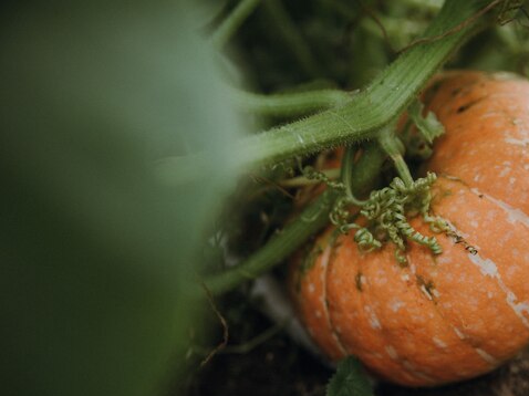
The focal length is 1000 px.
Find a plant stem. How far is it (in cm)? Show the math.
Pixel: (298, 228)
Edge pixels: (216, 294), (384, 157)
Apparent size = √((384 − 216)² + (294 − 157)²) = 217 px
Real size ≈ 14.4 cm
Depth = focal length × real size ÷ apparent size = 1000 × 14.4 ÷ 217 = 66.4 cm
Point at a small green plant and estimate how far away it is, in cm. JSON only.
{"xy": [350, 384], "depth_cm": 64.9}
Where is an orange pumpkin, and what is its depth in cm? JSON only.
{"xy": [498, 215], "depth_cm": 61.7}
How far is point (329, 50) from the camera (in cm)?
96.2
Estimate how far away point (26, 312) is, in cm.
42.7
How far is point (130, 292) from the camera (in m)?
0.426
